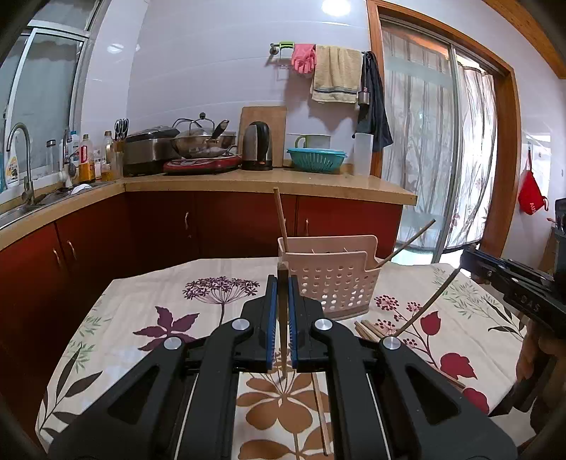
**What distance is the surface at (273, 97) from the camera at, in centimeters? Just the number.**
107.6

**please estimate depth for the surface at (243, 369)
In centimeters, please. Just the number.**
6.0

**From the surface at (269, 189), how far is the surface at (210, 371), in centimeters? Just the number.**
64.9

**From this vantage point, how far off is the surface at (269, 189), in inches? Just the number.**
26.7

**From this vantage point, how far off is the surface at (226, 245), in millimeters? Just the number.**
777

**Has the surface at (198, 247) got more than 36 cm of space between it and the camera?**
yes

